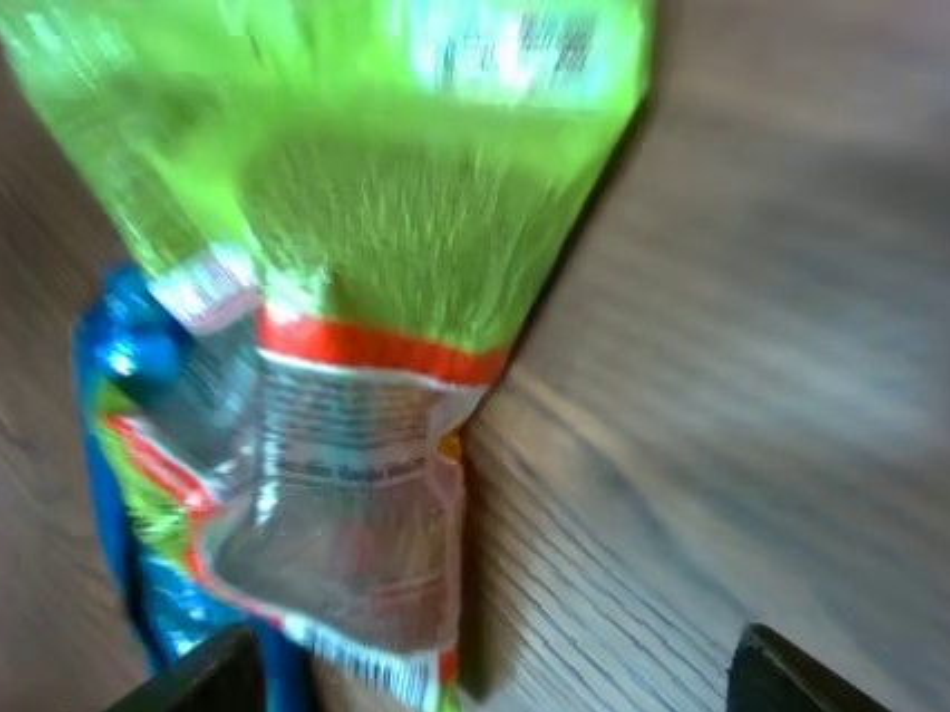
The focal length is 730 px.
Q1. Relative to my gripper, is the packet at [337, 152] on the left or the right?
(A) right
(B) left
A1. (B)

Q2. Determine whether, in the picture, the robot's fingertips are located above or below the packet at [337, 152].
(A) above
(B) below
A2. (B)

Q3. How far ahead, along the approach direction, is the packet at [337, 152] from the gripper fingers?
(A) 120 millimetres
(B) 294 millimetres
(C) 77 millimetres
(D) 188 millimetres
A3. (C)

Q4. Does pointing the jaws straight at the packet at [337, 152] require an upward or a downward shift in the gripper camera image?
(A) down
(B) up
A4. (B)

